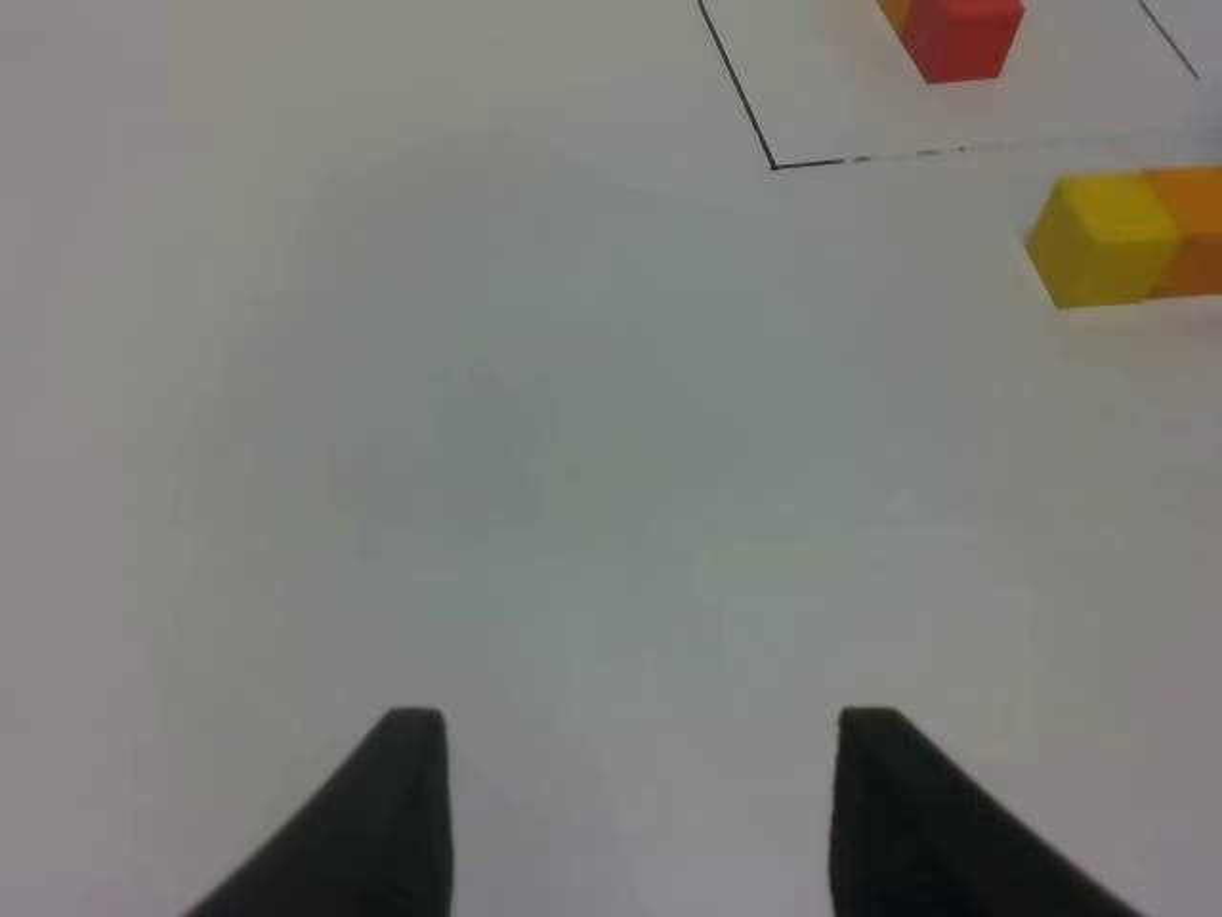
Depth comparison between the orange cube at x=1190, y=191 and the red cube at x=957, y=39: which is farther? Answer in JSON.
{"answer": "red cube"}
